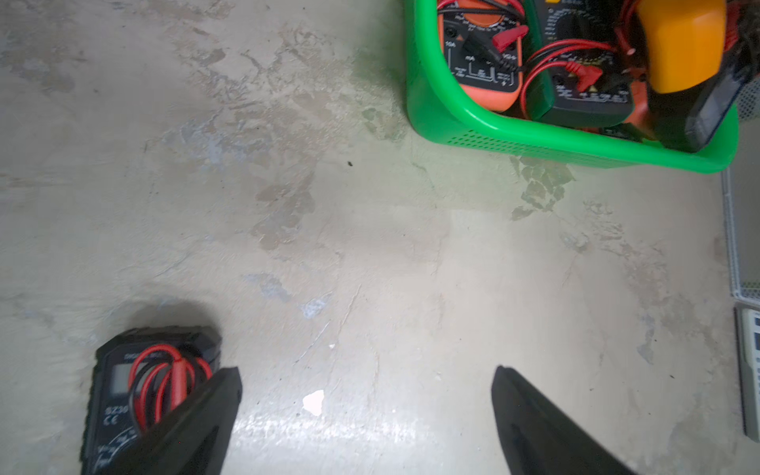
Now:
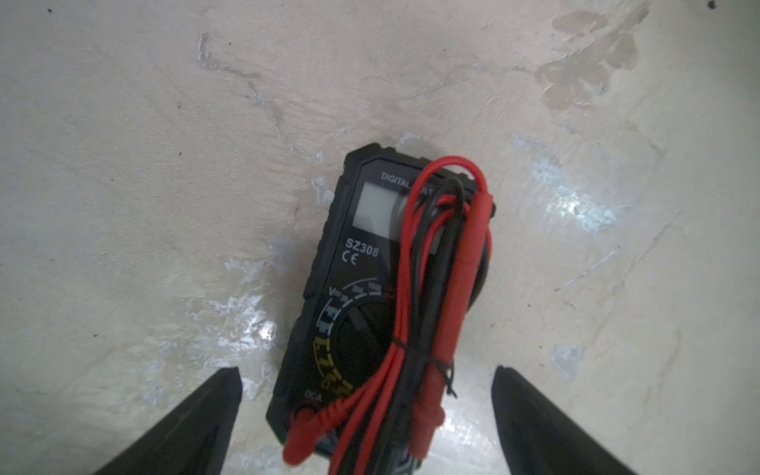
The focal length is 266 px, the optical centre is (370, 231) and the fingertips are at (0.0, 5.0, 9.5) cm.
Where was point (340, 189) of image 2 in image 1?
[95, 375]
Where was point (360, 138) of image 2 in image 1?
[127, 314]
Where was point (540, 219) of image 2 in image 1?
[275, 321]
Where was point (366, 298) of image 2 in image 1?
[129, 442]
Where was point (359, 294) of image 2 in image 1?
[123, 442]
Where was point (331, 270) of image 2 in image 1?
[97, 436]
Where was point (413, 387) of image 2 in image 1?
out of view
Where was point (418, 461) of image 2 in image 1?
out of view
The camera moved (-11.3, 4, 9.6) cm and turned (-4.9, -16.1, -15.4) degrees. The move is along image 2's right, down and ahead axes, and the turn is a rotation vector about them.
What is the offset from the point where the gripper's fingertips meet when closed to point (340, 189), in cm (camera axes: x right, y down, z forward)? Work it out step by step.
Same point in image 1: (95, 375)
Lens distortion: small
Corrected for the turn = (95, 375) rotated by (4.9, 16.1, 15.4) degrees = (204, 270)
Parallax in x = 204 − 340 = -136 px
Pixels from centre = 204 − 370 = -166 px
Depth = (focal length × move right − pixels from centre × move ahead) ÷ parallax = (266 × (-11.3) − (-166) × 9.6) ÷ (-136) = (-3005.8 − (-1593.6)) ÷ (-136) = -1412.2 ÷ (-136) = 10.4 cm
Right of the camera = (x − centre x) × depth ÷ focal length = (340 − 370) × 10.4 ÷ 266 = -1.2 cm
Down from the camera = (y − centre y) × depth ÷ focal length = (189 − 231) × 10.4 ÷ 266 = -1.6 cm
Offset = (right, down, depth) − fingertips = (-1.2, -1.6, 10.4) − (0.0, 5.0, 9.5) = (-1.2, -6.6, 0.9) cm
Between the fingers? no
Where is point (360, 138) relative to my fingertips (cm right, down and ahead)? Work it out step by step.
Same point in image 1: (127, 314)
Lens distortion: small
Corrected for the turn = (127, 314) rotated by (4.9, 16.1, 15.4) degrees = (232, 232)
Parallax in x = 232 − 360 = -128 px
Pixels from centre = 232 − 370 = -138 px
Depth = (focal length × move right − pixels from centre × move ahead) ÷ parallax = (266 × (-11.3) − (-138) × 9.6) ÷ (-128) = (-3005.8 − (-1324.8)) ÷ (-128) = -1681 ÷ (-128) = 13.1 cm
Right of the camera ≈ -0.5 cm
Down from the camera ≈ -4.3 cm
Offset = (right, down, depth) − fingertips = (-0.5, -4.3, 13.1) − (0.0, 5.0, 9.5) = (-0.5, -9.3, 3.6) cm
Between the fingers? no
